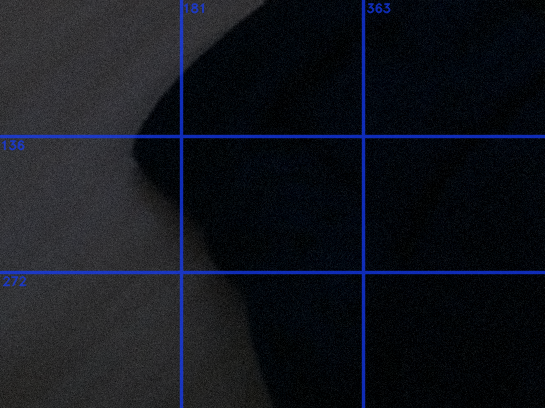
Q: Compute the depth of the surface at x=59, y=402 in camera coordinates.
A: about 12.8 centimeters
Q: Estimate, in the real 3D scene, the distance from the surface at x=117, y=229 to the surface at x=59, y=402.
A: about 3.3 centimeters
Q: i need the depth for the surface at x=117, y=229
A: about 14.1 centimeters
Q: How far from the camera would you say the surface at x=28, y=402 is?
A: about 12.7 centimeters
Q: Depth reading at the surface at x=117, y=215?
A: about 14.2 centimeters
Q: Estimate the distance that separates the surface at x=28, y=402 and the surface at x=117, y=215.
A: about 3.8 centimeters
